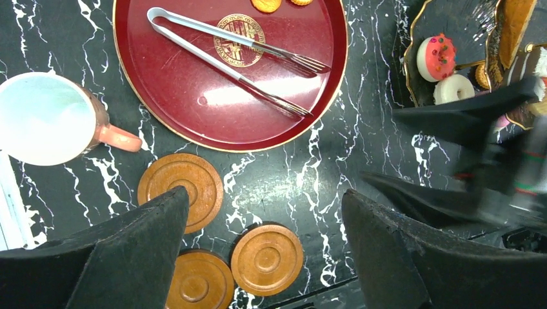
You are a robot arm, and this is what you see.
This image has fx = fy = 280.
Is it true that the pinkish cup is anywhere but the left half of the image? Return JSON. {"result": "no"}
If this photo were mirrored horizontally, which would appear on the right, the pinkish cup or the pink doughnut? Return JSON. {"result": "the pinkish cup"}
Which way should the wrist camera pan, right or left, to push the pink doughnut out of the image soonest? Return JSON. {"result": "left"}
